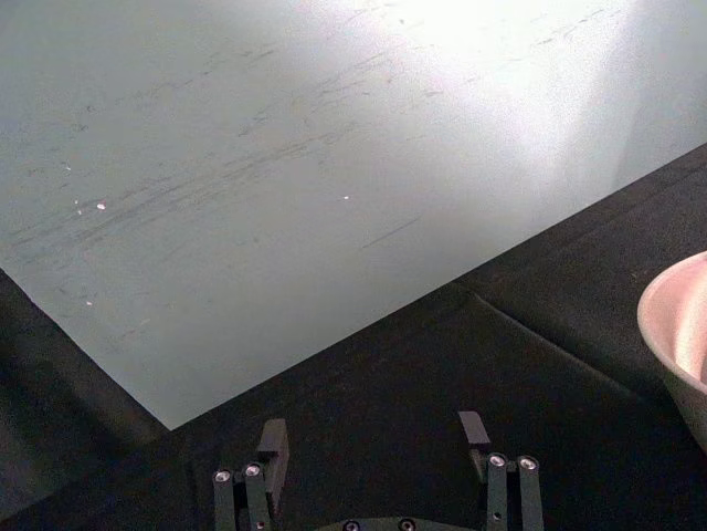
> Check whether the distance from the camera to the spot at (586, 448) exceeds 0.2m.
yep
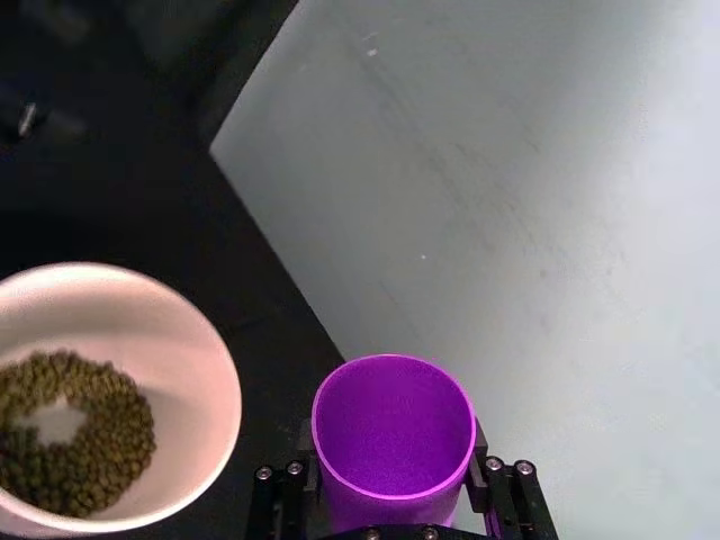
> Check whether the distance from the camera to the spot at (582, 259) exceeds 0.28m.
yep
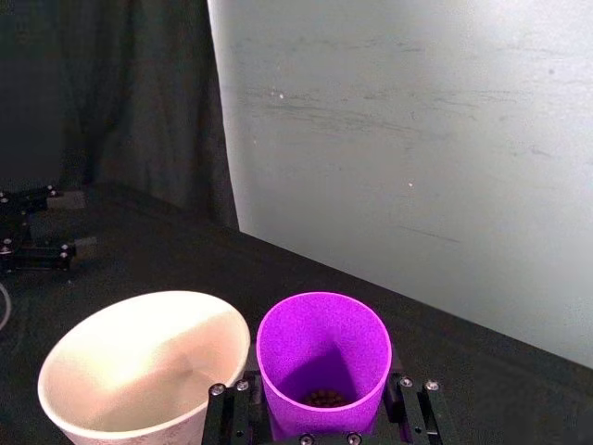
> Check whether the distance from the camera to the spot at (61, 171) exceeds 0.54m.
yep
